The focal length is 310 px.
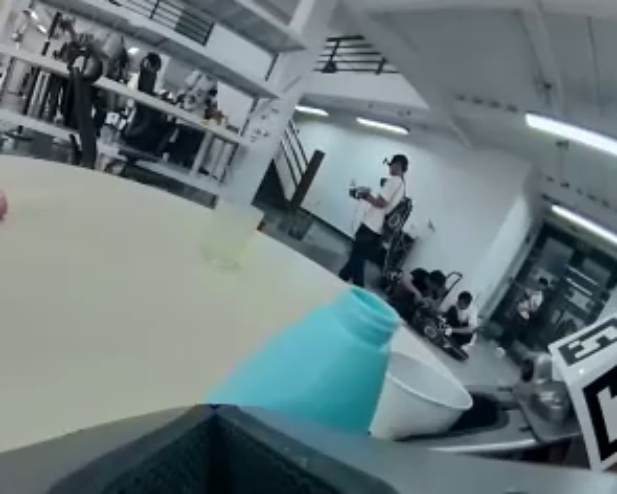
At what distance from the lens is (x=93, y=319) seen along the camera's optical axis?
0.216m

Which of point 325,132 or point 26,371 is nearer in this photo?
point 26,371

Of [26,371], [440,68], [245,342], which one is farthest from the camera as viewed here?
[440,68]

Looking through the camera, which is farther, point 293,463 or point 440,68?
point 440,68

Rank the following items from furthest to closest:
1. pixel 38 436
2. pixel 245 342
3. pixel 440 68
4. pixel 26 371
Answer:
pixel 440 68 > pixel 245 342 > pixel 26 371 > pixel 38 436

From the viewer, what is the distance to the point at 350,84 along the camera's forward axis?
536.6 centimetres

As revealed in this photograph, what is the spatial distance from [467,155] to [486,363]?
307.3cm

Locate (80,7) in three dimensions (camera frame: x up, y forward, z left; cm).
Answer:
(149.0, 129.2, 123.3)

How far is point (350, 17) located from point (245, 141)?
1919mm

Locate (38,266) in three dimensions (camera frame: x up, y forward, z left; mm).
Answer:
(-18, 225, 250)

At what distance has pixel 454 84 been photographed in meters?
3.796

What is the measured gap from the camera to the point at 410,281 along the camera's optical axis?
433.8 centimetres

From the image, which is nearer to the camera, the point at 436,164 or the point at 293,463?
the point at 293,463

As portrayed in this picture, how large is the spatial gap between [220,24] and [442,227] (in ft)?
14.191

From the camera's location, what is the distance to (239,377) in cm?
13.0

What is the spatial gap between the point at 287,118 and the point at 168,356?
2.466 metres

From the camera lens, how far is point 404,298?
4.281 m

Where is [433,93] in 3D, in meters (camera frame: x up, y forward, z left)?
(1.915, 3.938, -1.668)

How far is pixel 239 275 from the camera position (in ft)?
1.607

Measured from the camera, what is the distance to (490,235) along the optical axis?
15.514 ft

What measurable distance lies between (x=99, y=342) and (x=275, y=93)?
233.4 cm

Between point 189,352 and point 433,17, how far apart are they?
3.589 m

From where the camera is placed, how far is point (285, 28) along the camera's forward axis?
1.993 meters
